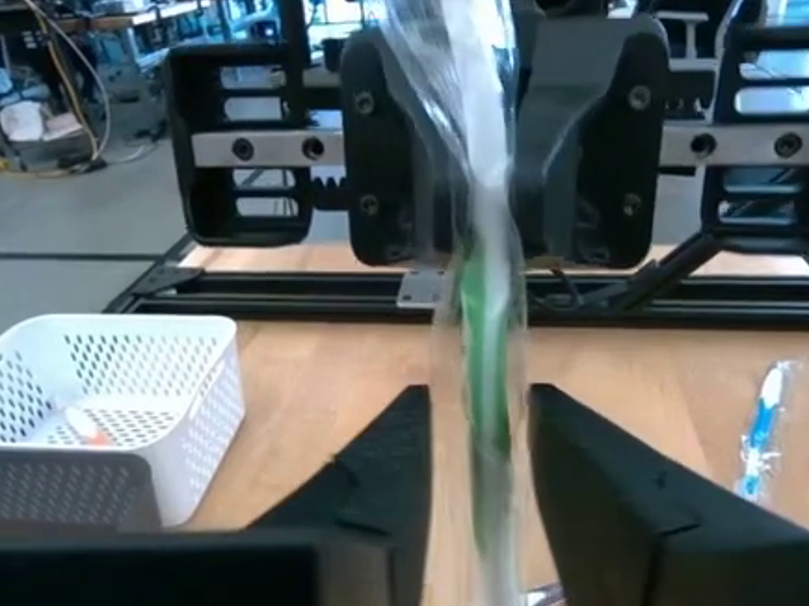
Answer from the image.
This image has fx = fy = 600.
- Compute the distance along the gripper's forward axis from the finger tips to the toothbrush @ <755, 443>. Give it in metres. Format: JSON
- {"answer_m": 0.277}
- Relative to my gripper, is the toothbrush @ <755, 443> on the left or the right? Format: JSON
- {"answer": "right"}
